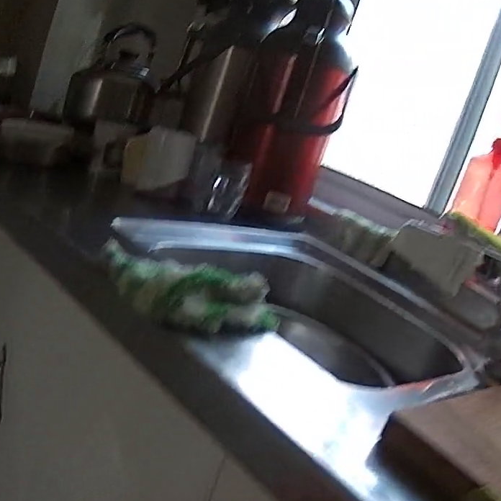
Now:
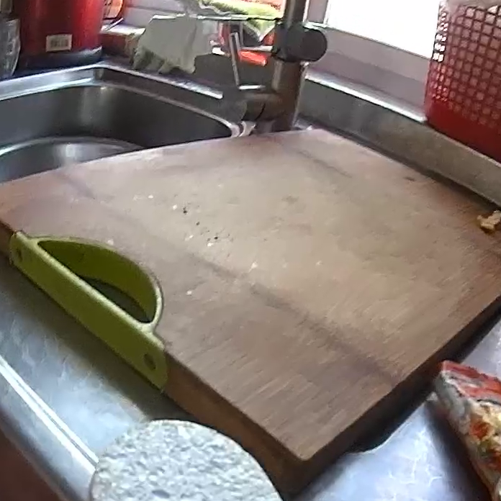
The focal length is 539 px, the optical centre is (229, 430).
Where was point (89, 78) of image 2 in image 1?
[302, 252]
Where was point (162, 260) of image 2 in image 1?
out of view
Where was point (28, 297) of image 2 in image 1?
out of view
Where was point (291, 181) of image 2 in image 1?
out of view
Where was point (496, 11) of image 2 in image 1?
out of view
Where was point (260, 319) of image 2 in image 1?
out of view
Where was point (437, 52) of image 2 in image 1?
out of view
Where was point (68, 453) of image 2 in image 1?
out of view
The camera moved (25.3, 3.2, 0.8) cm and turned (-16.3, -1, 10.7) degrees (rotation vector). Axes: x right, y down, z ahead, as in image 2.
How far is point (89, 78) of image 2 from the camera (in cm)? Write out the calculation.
Match in image 1: (302, 252)
Lens distortion: too large to triangulate
Estimated depth ≈ 66.6 cm
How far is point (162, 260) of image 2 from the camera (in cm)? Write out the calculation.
Match in image 1: out of view, so can't triangulate
Estimated depth ≈ 25.3 cm
